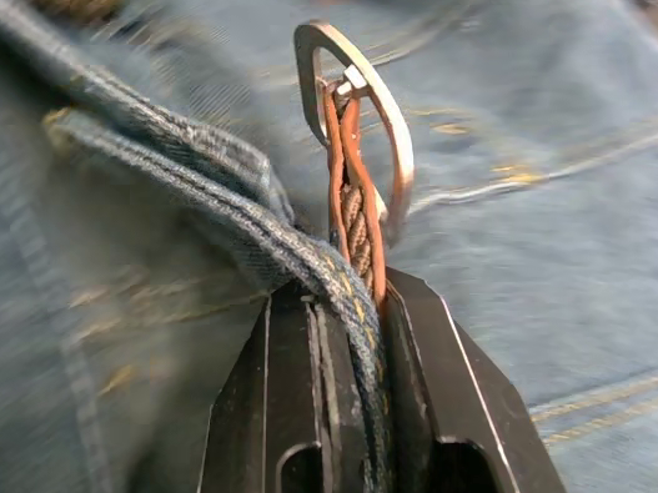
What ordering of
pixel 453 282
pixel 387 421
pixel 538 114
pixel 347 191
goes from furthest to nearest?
pixel 538 114 > pixel 453 282 > pixel 347 191 > pixel 387 421

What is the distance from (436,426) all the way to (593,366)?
0.341 feet

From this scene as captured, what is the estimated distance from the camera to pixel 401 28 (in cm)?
23.1

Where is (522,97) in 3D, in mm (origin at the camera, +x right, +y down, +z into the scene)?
(85, -65, 221)

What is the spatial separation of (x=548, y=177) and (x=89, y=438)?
0.588 feet

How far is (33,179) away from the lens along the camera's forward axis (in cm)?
11.1

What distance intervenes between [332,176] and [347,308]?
0.089 ft

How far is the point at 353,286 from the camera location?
7.5cm

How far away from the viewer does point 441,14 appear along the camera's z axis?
0.232 m

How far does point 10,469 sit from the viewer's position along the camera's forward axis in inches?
3.19

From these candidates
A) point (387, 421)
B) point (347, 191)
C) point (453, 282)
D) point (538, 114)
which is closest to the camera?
point (387, 421)

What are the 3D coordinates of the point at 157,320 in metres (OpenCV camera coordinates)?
(-0.036, 0.016, 0.102)

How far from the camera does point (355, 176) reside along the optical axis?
8.8 centimetres

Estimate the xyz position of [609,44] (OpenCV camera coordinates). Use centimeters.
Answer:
(13.4, -9.6, 24.1)

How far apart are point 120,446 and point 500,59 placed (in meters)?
0.221

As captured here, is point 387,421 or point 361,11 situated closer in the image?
point 387,421

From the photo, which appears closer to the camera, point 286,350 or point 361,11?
point 286,350

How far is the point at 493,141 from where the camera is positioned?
19.9 cm

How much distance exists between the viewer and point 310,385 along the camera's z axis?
60 mm

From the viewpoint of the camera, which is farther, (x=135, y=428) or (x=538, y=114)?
(x=538, y=114)

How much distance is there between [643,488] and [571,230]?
0.284ft

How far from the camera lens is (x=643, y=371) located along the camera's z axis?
14.5cm

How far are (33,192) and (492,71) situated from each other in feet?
0.641
